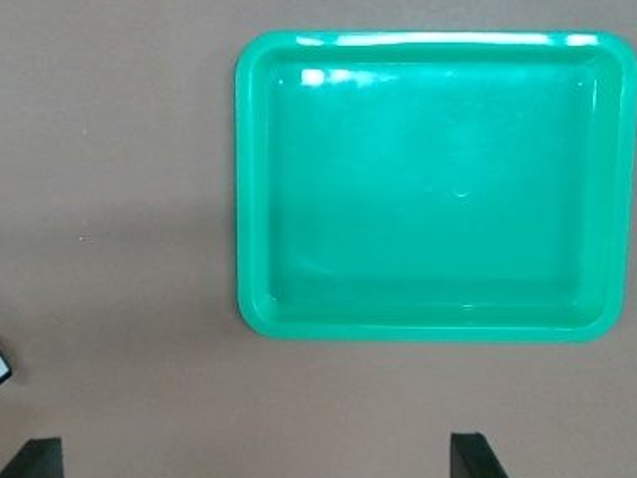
**Question:** How broad is the green tray at (x=434, y=180) (inches)?
**Answer:** Approximately 13.1 in.

**Question:** Looking at this photo, what's the depth of the green tray at (x=434, y=180) (inches)?
**Answer:** The depth is 22.7 in.

